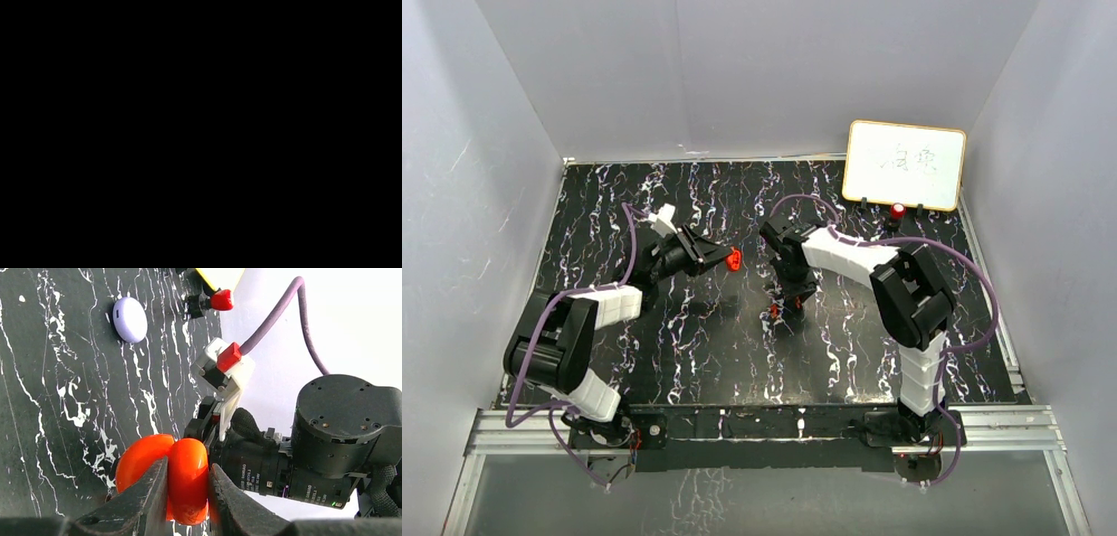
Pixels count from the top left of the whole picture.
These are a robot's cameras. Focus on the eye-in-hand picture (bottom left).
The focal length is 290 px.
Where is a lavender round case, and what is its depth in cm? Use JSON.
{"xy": [131, 318], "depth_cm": 31.1}
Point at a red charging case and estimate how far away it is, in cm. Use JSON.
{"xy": [145, 459], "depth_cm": 15.3}
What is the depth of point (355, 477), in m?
0.226
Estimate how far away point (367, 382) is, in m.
0.197
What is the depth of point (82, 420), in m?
0.265
